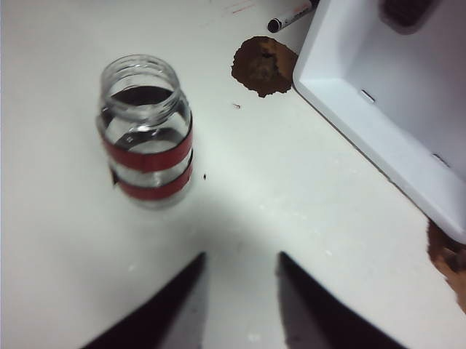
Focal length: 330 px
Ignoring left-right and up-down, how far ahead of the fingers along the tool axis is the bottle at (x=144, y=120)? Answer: 124 millimeters.
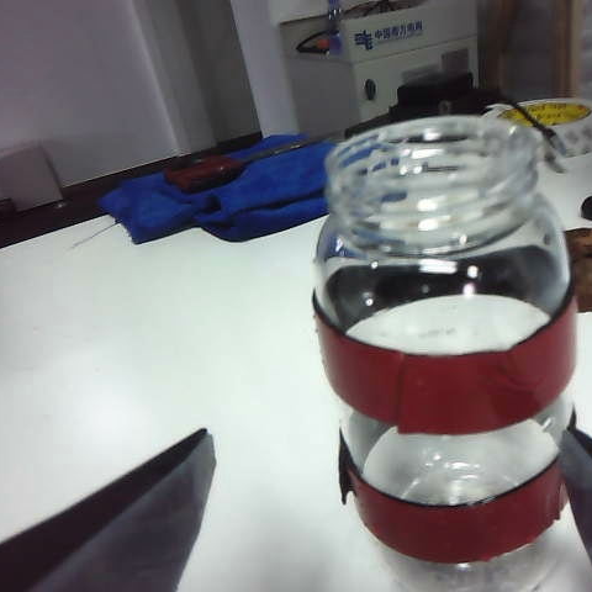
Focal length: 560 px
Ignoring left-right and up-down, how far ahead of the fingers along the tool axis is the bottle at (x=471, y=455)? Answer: 26 millimeters.
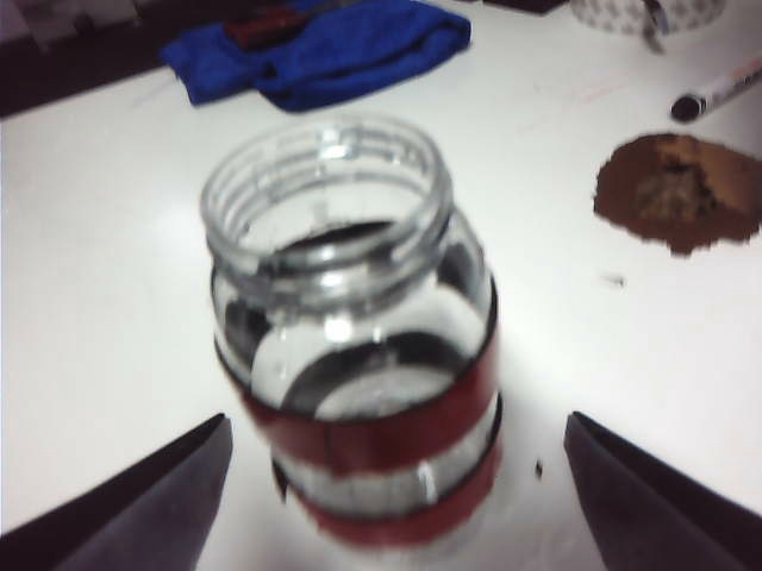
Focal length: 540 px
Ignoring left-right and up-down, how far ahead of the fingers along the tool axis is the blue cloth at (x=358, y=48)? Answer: 356 millimeters.
